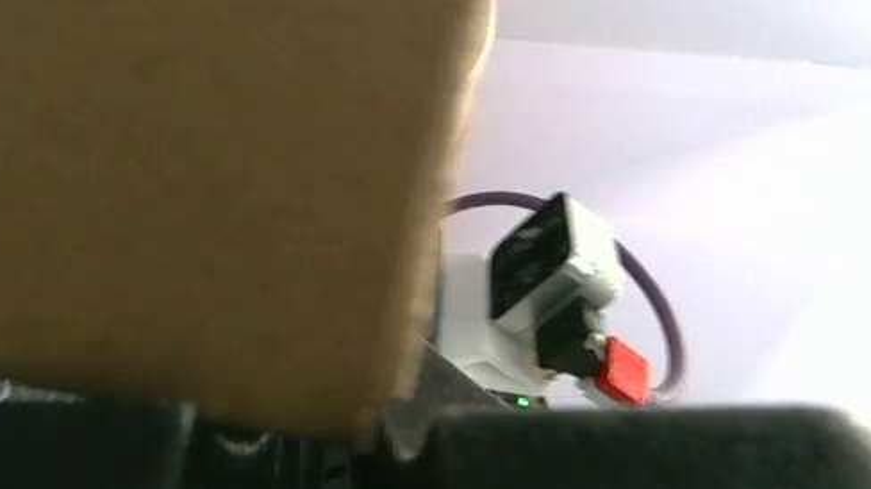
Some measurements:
Input: If the red cap @ (622, 379) were moved to the opposite side of the gripper, would it then be to the right of the gripper from the camera's view? Format: JSON
Output: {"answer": "no"}
Input: After mirroring the image left-to-right, on which side of the gripper, left or right, would the red cap @ (622, 379) sit? Format: JSON
Output: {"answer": "left"}
